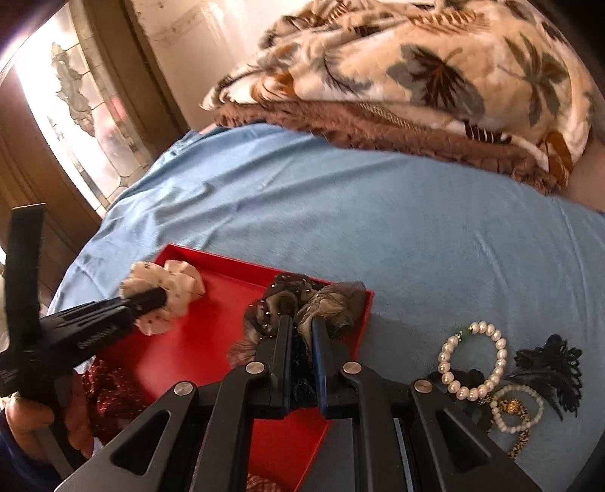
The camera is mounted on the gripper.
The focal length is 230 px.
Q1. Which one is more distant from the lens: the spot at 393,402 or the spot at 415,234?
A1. the spot at 415,234

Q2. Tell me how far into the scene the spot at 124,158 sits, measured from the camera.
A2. 0.709 metres

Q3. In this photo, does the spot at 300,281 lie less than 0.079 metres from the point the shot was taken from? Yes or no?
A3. no

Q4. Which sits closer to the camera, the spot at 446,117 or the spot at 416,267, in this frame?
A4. the spot at 416,267

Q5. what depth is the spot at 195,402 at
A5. 0.062 metres

